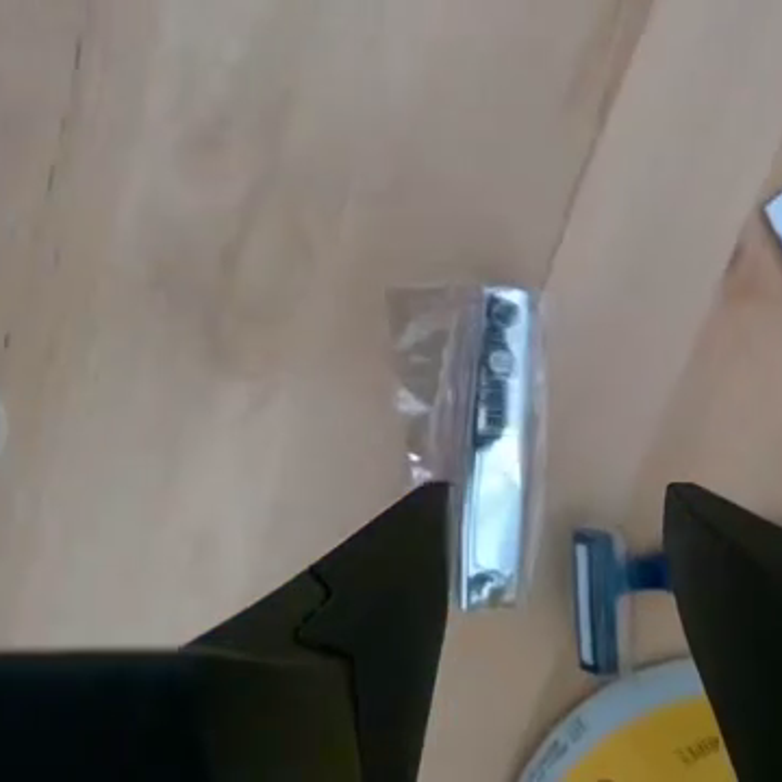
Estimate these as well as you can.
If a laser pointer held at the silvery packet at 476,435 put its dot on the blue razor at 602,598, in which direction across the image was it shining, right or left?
right
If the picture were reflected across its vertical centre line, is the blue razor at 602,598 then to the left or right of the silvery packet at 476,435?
left
